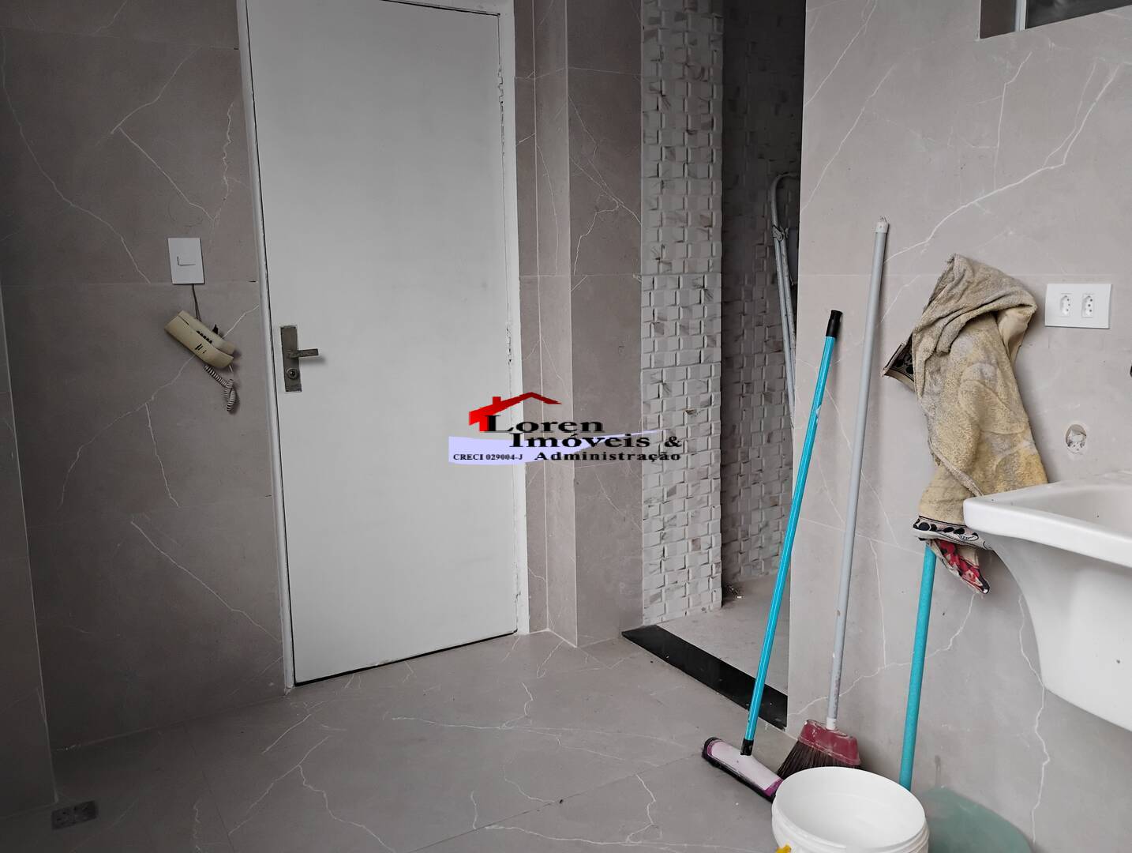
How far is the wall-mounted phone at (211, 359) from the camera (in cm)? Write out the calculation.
Edges: (172, 317), (239, 403)
Physical span across the line of sight ≈ 28.7 cm
Apparent span = √((239 - 172)² + (403 - 317)²) = 109 px
Focal length ≈ 920 px
Distance = focal length · physical span / apparent span = 920 · 28.7 / 109 = 242.2 cm
